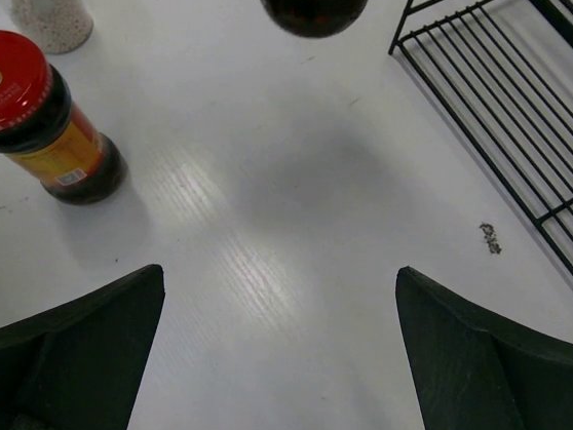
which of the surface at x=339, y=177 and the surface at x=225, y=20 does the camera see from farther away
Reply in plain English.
I think the surface at x=225, y=20.
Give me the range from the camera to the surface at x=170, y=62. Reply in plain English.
394 mm.
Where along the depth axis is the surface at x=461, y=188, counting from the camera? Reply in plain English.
355 mm.
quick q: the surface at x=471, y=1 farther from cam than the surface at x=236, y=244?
yes
